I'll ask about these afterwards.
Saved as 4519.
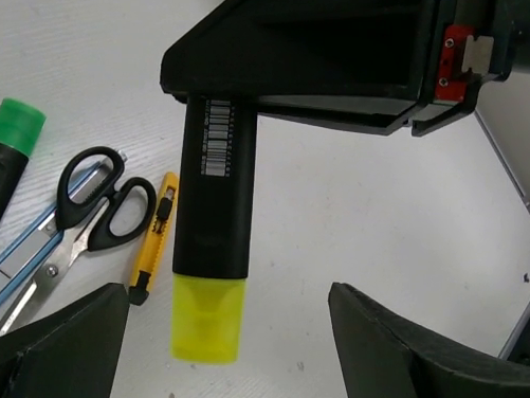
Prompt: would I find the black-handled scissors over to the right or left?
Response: left

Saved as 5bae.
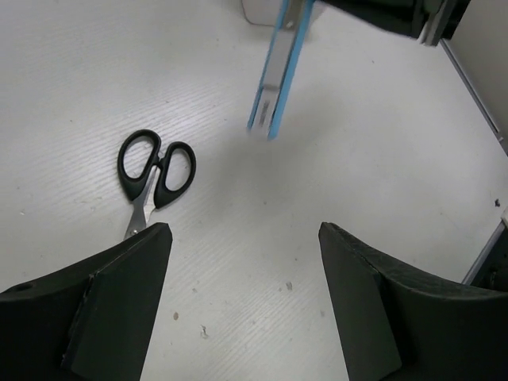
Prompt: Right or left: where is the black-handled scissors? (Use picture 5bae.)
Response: left

